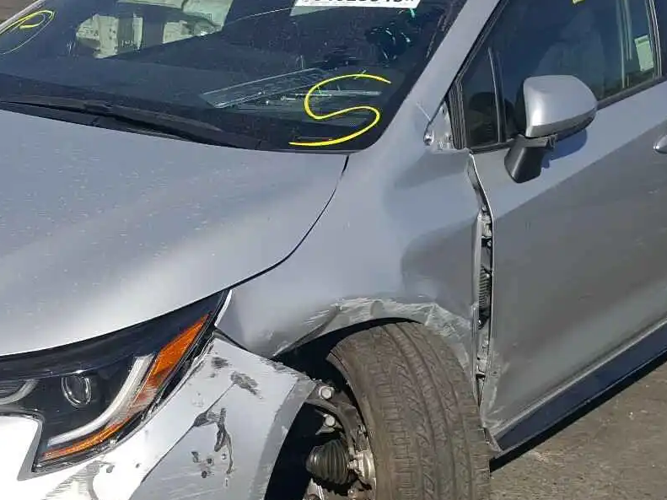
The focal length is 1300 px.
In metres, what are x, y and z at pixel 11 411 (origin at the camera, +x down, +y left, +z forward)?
(0.30, 0.60, 2.37)

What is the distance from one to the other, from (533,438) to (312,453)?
0.90m

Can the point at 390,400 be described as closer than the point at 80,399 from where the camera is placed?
No

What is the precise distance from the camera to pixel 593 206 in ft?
11.7

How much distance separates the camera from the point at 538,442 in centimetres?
413

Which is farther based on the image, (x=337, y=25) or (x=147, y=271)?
(x=337, y=25)

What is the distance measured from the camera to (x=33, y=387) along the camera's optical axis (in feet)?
7.83

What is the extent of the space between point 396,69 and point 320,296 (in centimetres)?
80

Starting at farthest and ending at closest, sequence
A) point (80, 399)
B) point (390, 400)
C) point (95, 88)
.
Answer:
point (95, 88) > point (390, 400) > point (80, 399)

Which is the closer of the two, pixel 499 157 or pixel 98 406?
pixel 98 406

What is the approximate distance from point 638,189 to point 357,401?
1.29m

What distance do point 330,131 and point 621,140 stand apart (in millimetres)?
1009

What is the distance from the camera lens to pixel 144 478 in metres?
2.38

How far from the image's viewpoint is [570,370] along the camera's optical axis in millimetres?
3684

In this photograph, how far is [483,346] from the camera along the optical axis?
326 centimetres

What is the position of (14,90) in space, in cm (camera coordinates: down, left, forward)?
(-44, 89, 356)

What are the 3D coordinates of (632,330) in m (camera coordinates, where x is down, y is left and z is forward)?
(0.24, -0.90, 3.97)

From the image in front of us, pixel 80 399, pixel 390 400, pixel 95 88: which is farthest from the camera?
pixel 95 88

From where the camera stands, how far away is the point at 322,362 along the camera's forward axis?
2884 mm

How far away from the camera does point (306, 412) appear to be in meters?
2.84

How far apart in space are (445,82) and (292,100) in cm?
38

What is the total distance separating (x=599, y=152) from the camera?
3613 millimetres

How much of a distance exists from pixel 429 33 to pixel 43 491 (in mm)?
1632
